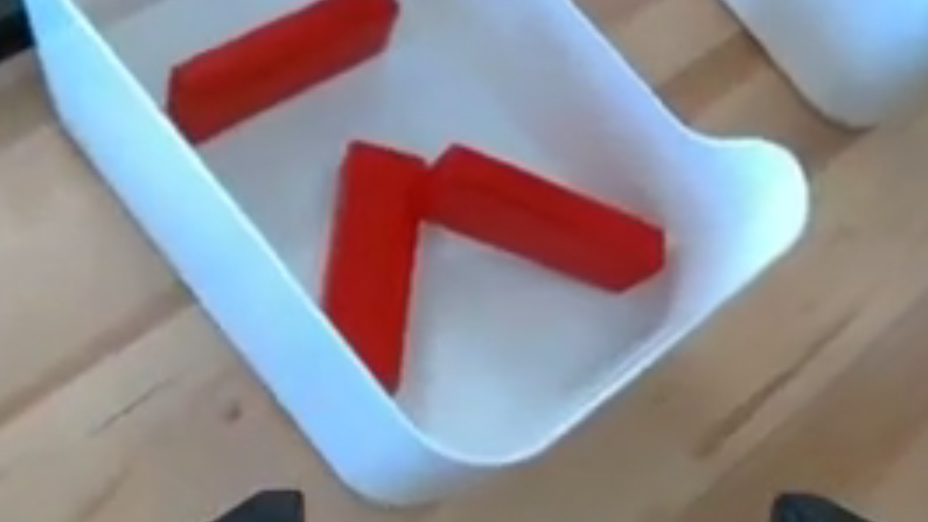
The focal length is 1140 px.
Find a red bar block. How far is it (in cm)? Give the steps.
Pixel: (495, 201)
Edge pixels: (428, 175), (658, 269)
Apparent size = √((658 - 428)² + (269 - 175)²) = 248 px
Physical size ≈ 7.7 cm
Distance from the camera = focal length × physical size / apparent size = 1140 × 7.7 / 248 = 35.4 cm
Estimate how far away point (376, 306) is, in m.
0.33
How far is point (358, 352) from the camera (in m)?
0.32
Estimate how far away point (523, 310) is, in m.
0.36
